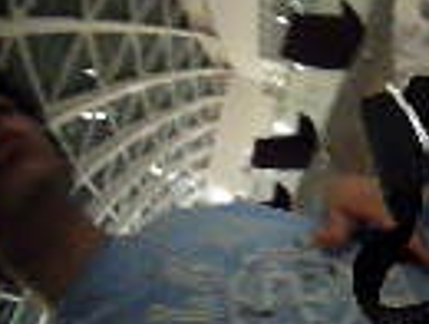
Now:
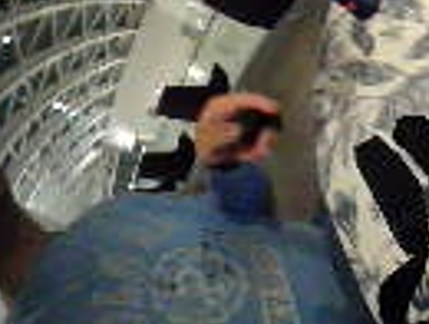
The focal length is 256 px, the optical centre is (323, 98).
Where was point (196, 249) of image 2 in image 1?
[289, 248]
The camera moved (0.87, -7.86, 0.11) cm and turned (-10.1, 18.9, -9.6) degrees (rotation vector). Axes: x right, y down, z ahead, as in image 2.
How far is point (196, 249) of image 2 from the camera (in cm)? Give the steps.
Same point in image 1: (289, 248)
Lens distortion: too large to triangulate
Depth by eye ~ 25.6 cm
